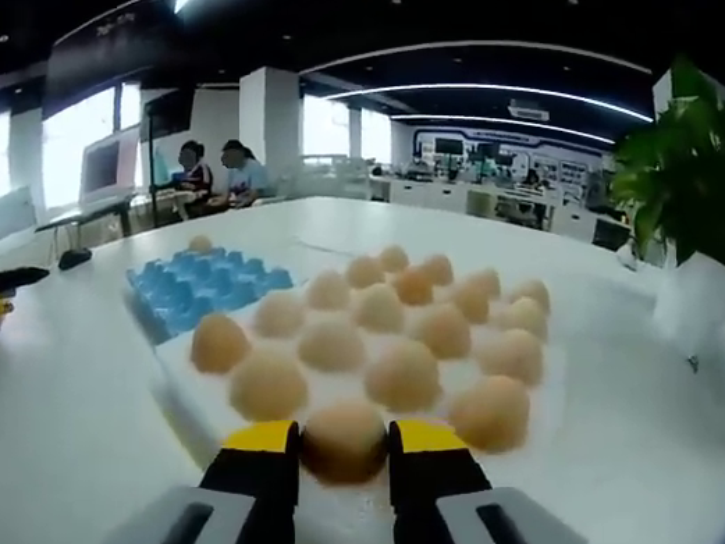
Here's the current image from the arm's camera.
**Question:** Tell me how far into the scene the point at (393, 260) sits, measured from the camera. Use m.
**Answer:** 0.30 meters

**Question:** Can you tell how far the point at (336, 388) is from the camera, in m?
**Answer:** 0.15 meters

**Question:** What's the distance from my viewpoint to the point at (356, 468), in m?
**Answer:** 0.09 meters

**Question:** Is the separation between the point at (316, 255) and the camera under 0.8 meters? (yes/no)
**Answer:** Yes

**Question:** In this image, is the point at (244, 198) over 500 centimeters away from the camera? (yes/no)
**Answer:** No

